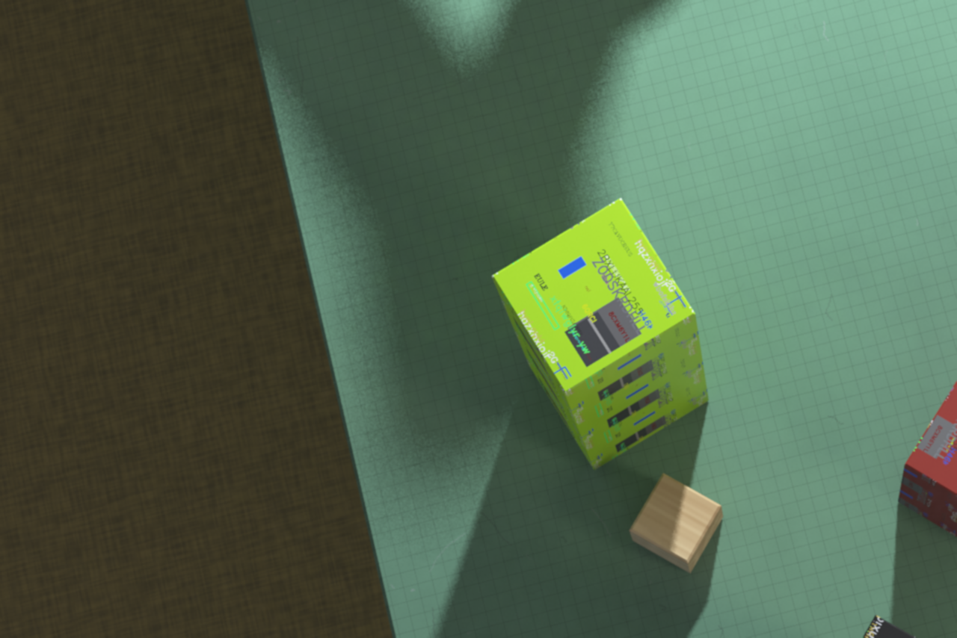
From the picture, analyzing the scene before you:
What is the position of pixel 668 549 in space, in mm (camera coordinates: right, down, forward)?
(100, 121, 1477)

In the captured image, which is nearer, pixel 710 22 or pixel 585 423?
pixel 585 423

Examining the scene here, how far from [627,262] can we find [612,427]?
0.452 ft

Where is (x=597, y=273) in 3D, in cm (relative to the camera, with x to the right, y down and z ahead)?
(5.7, -2.2, 135.1)

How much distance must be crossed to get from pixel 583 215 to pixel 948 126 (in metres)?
0.207

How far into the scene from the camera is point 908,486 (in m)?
1.449

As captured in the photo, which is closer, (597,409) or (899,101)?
(597,409)

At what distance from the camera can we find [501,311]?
5.104 feet

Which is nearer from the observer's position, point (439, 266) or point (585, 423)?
point (585, 423)

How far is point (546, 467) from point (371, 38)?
270 mm

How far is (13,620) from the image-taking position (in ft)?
7.223

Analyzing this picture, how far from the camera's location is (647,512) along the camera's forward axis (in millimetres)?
1483

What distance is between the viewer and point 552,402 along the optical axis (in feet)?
5.015

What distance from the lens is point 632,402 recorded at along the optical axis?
1433 millimetres

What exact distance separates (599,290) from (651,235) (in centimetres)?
21.3

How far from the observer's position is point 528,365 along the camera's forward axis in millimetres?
1546

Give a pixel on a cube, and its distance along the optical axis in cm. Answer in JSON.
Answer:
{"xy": [676, 523], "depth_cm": 148.0}

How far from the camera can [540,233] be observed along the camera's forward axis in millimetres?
1564
